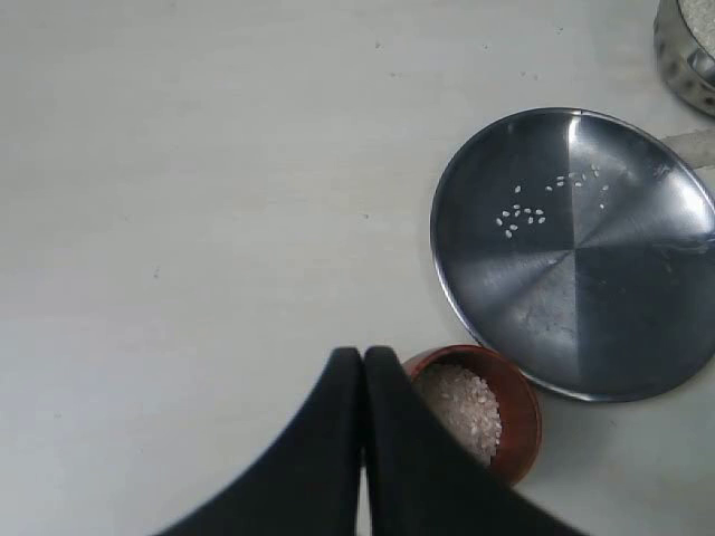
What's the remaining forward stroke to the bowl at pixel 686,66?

0.302 m

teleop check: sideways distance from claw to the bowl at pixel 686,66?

0.227 m right

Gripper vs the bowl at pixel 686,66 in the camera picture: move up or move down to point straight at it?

up

